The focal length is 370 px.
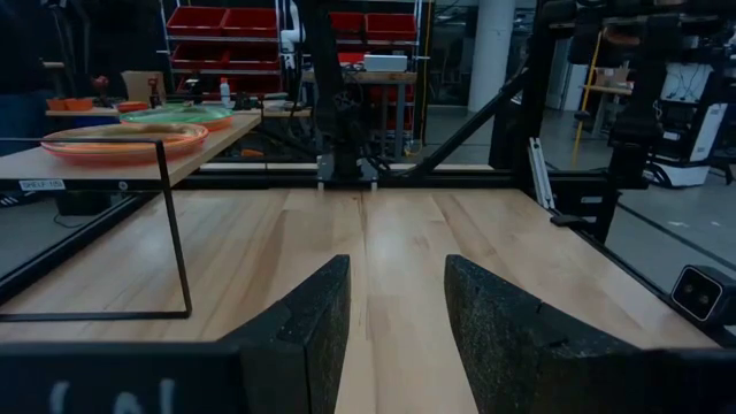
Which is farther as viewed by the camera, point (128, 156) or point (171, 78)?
point (171, 78)

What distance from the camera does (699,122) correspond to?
347.6 cm

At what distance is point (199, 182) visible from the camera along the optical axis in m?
0.743

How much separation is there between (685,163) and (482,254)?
4.282 metres

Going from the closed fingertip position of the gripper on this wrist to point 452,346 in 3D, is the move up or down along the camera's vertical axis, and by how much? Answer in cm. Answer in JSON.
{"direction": "down", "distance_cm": 10.9}

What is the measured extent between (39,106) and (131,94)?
604mm

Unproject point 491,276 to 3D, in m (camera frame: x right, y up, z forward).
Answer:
(0.029, -0.016, 0.090)

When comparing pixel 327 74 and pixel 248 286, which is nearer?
pixel 248 286

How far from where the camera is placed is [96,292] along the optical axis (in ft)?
1.355

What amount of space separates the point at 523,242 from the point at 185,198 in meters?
0.593

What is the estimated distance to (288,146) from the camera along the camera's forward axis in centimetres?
241.0

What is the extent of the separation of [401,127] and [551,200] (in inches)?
109.17

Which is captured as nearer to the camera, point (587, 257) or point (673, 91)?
point (587, 257)

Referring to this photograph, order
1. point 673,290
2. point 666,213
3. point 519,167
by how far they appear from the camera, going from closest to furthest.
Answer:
point 673,290 → point 519,167 → point 666,213

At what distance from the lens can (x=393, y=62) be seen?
2.749 metres

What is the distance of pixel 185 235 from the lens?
54.8cm

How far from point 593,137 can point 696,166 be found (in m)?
0.978

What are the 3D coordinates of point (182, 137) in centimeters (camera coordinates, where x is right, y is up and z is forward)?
(-21.5, 8.4, 42.3)

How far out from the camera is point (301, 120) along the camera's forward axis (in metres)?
2.961

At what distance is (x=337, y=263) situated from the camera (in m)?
0.097

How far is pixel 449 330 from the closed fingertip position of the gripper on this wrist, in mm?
287

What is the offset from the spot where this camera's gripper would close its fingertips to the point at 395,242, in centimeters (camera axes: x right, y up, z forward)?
(2.5, -2.6, 43.3)

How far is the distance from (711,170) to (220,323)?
5.030 metres

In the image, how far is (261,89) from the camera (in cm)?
380.6

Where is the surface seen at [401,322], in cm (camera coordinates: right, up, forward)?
(3.2, -11.4, 37.9)

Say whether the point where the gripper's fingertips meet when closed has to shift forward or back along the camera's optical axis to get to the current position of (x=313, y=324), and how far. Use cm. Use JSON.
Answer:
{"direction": "back", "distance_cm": 4.5}

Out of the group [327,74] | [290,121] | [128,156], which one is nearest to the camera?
[128,156]
